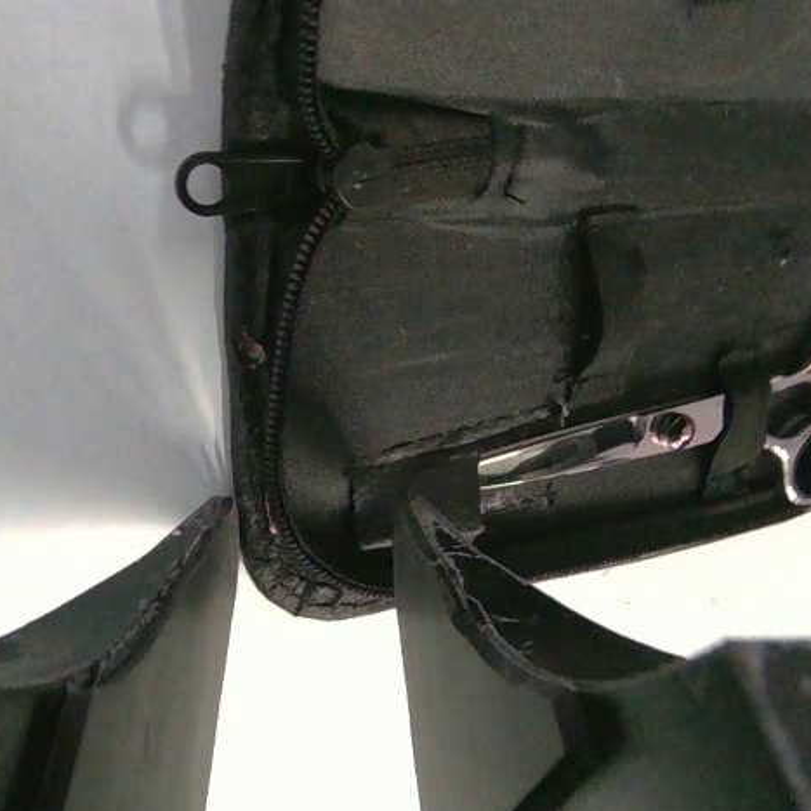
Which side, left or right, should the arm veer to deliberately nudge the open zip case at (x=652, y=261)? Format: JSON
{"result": "right"}
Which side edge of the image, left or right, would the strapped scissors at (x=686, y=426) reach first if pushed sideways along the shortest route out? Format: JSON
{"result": "right"}
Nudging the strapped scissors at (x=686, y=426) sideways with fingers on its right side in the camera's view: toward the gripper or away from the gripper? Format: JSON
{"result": "toward the gripper"}
